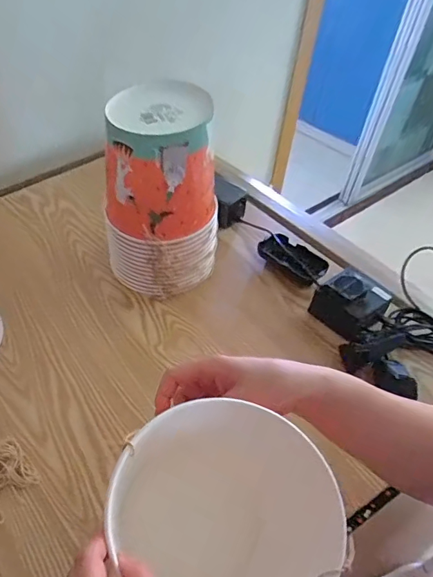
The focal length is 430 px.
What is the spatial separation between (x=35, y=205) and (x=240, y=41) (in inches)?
41.34

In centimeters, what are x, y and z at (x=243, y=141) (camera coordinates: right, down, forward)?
(6.3, -45.1, 160.0)

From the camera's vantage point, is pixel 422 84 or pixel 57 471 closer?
pixel 57 471

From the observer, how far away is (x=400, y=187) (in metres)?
2.323

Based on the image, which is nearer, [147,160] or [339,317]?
[147,160]

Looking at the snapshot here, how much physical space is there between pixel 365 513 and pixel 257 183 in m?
0.628

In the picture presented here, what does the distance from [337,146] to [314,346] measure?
2.047 m

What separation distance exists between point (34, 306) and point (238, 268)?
321 mm

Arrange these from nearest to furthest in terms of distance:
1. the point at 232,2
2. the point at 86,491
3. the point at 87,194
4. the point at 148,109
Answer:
the point at 86,491
the point at 148,109
the point at 87,194
the point at 232,2

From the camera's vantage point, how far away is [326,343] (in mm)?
621

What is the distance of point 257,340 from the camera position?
2.046ft

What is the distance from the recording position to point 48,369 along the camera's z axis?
1.741 ft

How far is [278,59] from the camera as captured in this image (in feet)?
5.162

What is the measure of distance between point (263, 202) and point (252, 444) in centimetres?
57.9

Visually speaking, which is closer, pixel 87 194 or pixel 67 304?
pixel 67 304

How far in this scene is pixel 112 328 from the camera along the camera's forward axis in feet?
1.958

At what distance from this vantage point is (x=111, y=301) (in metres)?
0.634

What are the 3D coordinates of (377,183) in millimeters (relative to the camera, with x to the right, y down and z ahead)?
(683, -419, 2245)

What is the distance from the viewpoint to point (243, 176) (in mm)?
912

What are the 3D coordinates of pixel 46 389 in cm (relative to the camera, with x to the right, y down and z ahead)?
(-22.0, 13.0, 50.8)

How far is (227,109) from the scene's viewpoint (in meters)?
1.596

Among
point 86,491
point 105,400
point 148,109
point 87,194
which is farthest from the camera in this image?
point 87,194

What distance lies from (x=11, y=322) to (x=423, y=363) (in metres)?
0.561
